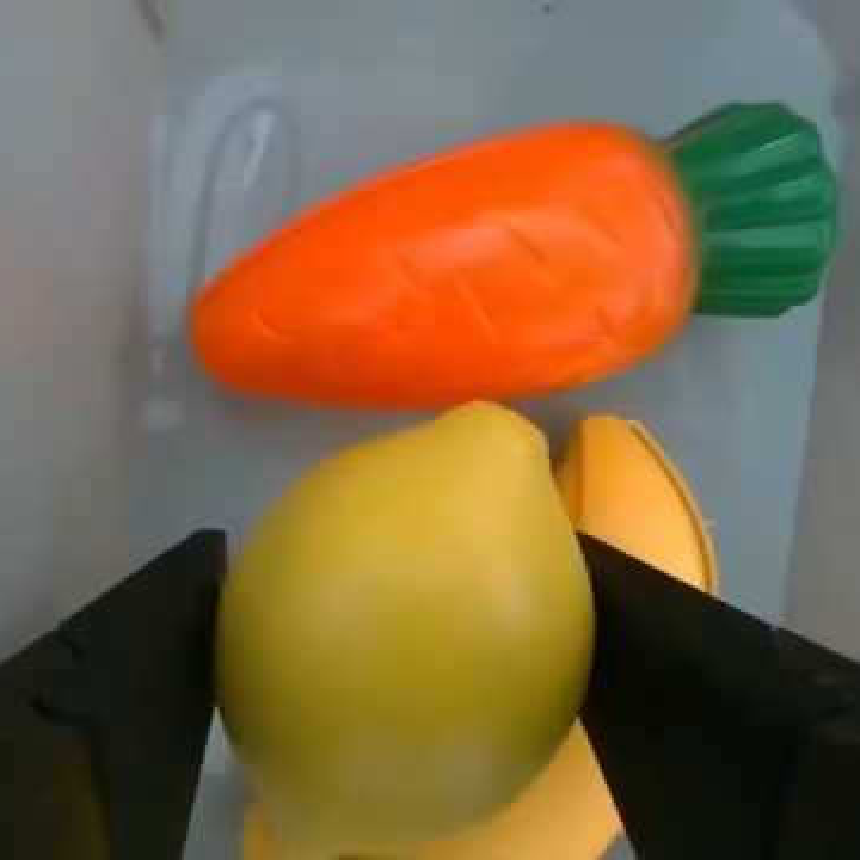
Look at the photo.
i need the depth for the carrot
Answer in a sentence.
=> Measured from the camera, the carrot is 9.9 centimeters away.
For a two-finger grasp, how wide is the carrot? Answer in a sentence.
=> The carrot has a width of 3.4 centimeters.
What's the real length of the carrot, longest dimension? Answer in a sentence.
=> The estimated length of the carrot is 8.8 centimeters.
